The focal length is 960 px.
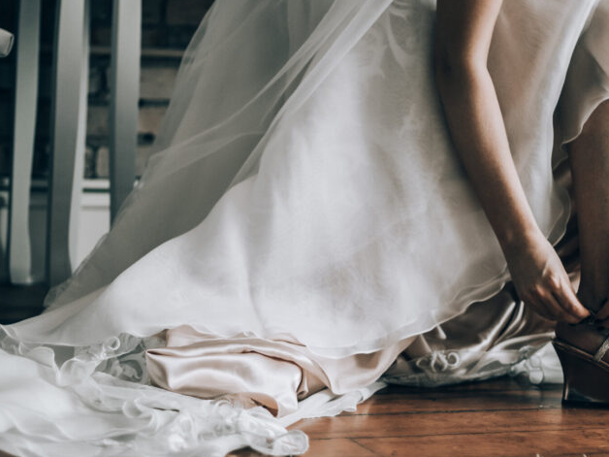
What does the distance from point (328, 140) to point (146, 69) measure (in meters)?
1.11

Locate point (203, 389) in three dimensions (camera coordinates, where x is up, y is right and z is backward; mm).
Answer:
(-159, -100, -946)

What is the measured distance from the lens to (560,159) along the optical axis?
3.81 ft

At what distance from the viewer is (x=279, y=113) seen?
1092mm

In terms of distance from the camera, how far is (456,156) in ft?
3.63

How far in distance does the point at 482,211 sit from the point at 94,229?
1.11 meters

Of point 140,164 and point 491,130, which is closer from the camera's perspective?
point 491,130

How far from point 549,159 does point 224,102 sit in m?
0.42

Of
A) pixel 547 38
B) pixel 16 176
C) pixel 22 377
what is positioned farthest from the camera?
pixel 16 176

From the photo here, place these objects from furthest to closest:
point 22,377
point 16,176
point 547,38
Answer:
point 16,176
point 547,38
point 22,377

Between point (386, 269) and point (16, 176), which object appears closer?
point (386, 269)

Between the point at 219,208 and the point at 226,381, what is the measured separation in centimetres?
21

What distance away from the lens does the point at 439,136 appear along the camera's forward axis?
111 centimetres

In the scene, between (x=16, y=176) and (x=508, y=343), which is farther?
(x=16, y=176)

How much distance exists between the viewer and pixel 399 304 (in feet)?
3.47

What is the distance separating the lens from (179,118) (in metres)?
1.29

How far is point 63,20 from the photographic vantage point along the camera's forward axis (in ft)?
5.06

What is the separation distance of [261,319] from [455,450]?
0.24 m

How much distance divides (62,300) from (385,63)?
0.50m

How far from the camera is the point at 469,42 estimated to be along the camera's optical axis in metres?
1.06

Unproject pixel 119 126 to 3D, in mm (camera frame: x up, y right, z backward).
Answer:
(166, -301, -1560)

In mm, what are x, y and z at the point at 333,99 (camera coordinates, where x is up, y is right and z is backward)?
(147, 32, -1102)

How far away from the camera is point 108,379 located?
97cm
